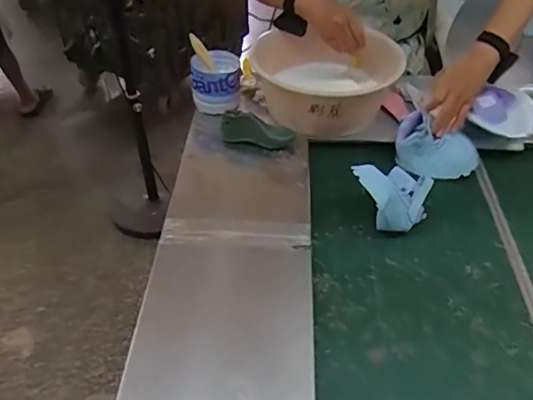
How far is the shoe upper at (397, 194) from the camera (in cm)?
85.6
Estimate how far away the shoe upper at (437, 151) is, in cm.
96.4
